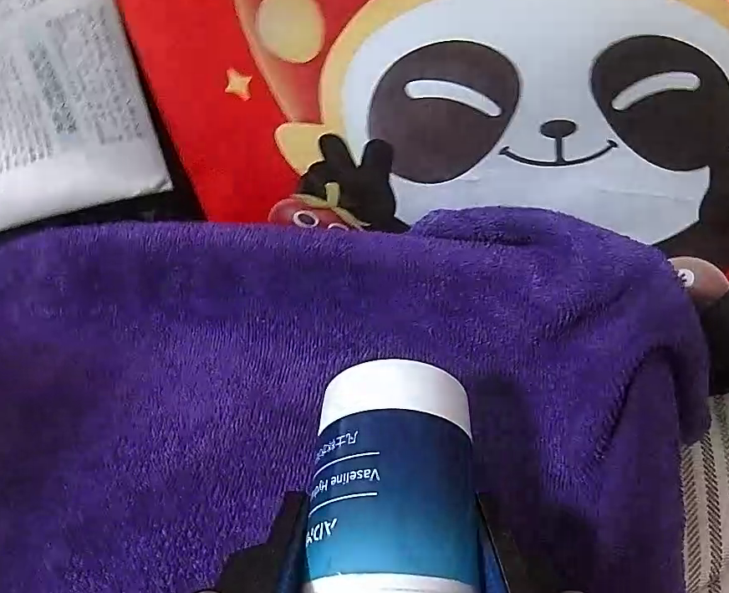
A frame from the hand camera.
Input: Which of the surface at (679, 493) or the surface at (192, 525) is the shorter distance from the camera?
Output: the surface at (679, 493)
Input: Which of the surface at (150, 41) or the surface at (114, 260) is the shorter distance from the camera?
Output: the surface at (150, 41)
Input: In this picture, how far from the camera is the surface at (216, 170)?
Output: 15.2 centimeters
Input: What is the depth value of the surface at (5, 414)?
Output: 15.9 centimeters
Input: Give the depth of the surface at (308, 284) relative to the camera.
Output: 14.6 centimeters
